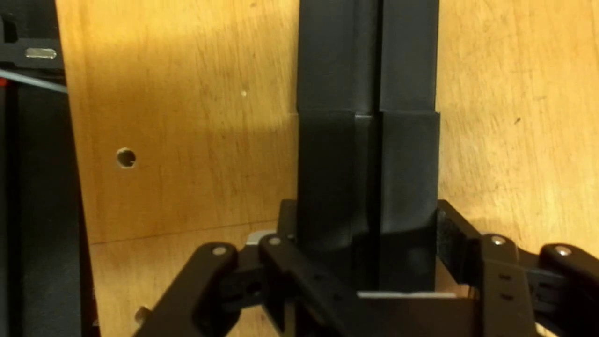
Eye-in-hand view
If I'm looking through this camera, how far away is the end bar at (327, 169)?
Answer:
About 14.0 centimetres.
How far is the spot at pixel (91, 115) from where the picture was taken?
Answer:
About 17.4 centimetres from the camera.
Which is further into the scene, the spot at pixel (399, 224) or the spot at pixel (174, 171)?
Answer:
The spot at pixel (174, 171), I'd say.
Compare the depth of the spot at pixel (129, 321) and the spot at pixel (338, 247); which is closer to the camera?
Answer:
the spot at pixel (338, 247)
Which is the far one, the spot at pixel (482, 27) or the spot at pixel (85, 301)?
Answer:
I'd go with the spot at pixel (85, 301).
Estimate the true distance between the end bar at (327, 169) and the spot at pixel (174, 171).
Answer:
About 8.2 centimetres.
